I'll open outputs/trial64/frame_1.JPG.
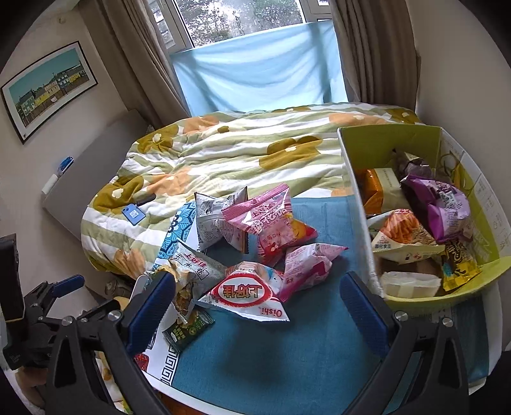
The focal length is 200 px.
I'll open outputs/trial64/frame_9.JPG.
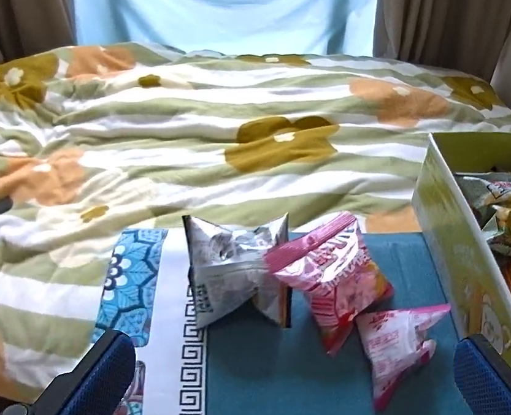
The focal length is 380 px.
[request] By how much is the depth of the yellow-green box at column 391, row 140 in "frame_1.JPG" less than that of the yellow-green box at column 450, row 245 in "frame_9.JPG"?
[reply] 10.8 cm
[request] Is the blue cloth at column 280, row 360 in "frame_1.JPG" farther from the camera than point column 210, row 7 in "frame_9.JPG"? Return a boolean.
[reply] false
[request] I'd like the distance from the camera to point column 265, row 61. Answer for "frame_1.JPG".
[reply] 104.9 cm
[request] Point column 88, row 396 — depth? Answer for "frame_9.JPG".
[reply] 8.4 cm
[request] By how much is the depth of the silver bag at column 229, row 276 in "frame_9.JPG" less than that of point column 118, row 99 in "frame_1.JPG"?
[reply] 71.9 cm
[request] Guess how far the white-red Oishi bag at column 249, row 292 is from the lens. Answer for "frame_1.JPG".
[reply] 22.3 cm
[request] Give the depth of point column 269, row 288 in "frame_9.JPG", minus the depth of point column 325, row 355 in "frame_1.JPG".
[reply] 17.7 cm
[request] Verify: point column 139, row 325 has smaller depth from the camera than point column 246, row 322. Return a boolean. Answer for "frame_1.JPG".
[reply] true
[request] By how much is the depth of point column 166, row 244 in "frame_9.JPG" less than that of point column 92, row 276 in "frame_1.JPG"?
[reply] 36.0 cm
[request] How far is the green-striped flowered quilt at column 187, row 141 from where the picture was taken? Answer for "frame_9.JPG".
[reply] 99.4 cm
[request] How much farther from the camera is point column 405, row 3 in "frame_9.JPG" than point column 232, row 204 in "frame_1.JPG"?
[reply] 81.8 cm
